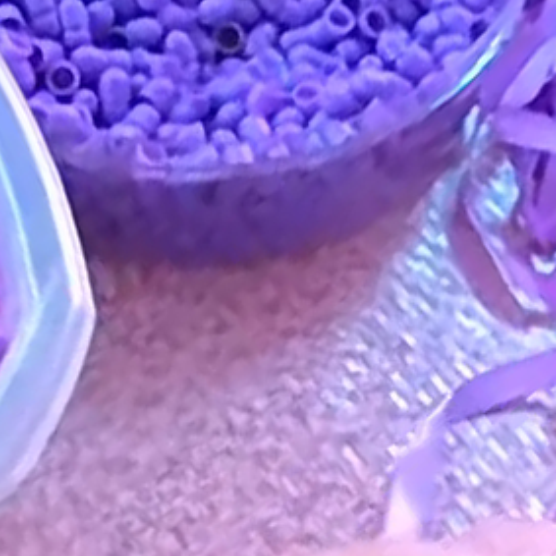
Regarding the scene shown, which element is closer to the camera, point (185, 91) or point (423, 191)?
point (185, 91)

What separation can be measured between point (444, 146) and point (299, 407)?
10.3 centimetres

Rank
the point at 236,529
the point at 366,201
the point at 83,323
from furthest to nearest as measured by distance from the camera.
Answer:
the point at 366,201 > the point at 236,529 > the point at 83,323

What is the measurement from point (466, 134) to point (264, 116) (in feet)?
0.279

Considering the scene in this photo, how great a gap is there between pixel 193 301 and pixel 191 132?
51 mm

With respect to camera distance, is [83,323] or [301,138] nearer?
[83,323]

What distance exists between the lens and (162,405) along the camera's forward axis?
0.327 metres

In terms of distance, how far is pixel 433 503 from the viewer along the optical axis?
1.029 ft

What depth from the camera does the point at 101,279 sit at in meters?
0.349

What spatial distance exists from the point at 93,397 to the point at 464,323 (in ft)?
0.346

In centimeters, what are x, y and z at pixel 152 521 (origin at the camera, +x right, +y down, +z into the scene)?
(-3.2, 6.1, 30.7)

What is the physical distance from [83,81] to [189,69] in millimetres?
30

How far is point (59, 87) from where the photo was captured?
0.327m

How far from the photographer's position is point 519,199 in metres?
0.372

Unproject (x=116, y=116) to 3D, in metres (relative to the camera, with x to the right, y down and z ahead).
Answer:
(-0.043, -0.043, 0.328)

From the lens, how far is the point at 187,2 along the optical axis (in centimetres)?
34.8

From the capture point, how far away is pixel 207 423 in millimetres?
324

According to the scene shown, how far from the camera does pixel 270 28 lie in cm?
35.3

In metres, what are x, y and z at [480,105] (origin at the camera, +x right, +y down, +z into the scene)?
(0.062, -0.053, 0.387)

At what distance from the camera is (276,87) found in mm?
336

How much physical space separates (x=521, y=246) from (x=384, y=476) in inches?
3.39

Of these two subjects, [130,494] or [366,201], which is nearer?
[130,494]

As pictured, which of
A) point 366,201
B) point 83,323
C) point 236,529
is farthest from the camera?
point 366,201
